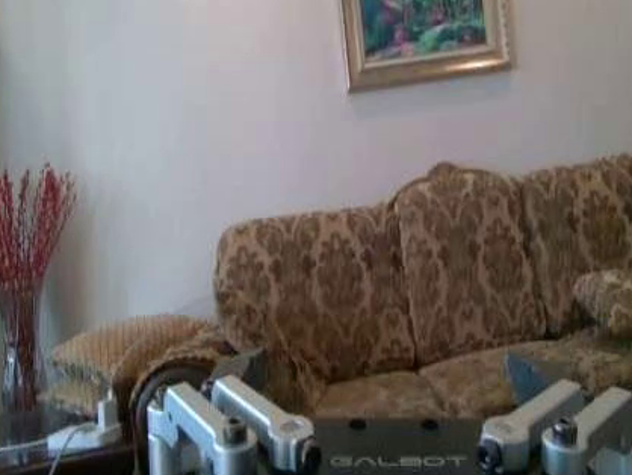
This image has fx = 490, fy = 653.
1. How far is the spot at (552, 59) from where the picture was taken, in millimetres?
About 2211 millimetres
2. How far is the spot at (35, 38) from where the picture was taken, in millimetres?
About 2232 millimetres
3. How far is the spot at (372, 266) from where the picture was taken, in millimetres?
About 1901 millimetres
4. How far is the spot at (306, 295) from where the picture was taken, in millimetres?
About 1873 millimetres
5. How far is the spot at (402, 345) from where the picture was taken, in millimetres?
About 1834 millimetres
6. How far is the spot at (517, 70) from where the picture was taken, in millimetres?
About 2213 millimetres
